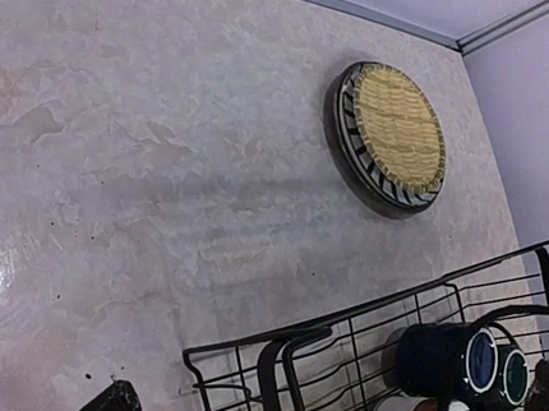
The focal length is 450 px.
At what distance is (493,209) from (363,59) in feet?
1.18

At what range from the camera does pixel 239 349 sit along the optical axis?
1.272 feet

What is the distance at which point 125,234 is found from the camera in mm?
356

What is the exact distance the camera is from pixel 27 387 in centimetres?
27.8

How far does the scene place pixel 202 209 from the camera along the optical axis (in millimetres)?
404

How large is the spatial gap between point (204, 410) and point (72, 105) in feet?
0.91

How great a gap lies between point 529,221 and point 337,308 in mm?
571

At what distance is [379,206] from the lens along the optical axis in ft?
1.79

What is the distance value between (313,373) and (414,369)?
0.365ft

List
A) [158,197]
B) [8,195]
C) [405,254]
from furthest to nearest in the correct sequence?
[405,254], [158,197], [8,195]

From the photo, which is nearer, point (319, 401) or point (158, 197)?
point (158, 197)

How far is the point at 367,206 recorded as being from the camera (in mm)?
532

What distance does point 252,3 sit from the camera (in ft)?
1.67

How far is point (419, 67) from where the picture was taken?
2.301ft

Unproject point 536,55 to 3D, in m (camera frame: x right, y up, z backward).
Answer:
(0.526, 0.303, -0.768)

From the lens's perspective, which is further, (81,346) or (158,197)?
(158,197)

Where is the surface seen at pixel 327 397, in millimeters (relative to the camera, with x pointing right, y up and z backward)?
(50, -195, -427)

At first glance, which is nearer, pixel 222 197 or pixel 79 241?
pixel 79 241

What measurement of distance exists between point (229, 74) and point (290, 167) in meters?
0.12

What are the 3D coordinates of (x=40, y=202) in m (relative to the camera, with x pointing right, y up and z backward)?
(-0.182, 0.001, -0.319)

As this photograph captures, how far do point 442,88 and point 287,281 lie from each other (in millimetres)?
494

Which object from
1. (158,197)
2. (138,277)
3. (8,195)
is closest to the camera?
(8,195)

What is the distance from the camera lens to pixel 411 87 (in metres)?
0.59
